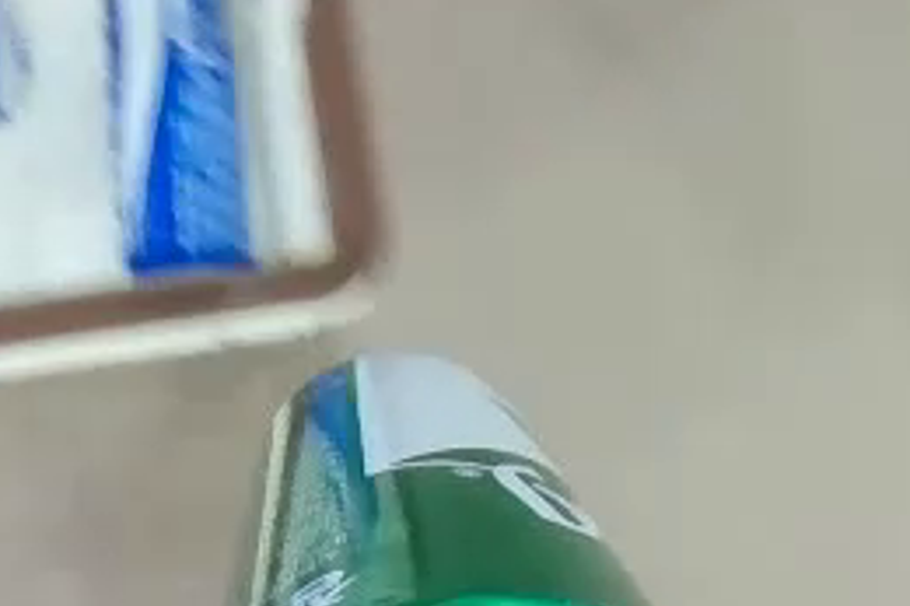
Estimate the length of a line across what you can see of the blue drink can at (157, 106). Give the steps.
Actual size ≈ 4.9 cm
Edges: (111, 111), (236, 98)
Apparent size = √((236 − 111)² + (111 − 98)²) = 126 px
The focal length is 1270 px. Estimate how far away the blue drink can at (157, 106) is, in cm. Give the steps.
Distance = focal length × actual size / apparent size = 1270 × 4.9 / 126 = 49.4 cm
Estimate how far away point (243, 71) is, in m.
0.500
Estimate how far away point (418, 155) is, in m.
0.536
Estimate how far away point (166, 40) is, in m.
0.473
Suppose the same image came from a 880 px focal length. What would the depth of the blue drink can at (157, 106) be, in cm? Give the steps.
Distance = focal length × actual size / apparent size = 880 × 4.9 / 126 = 34.2 cm
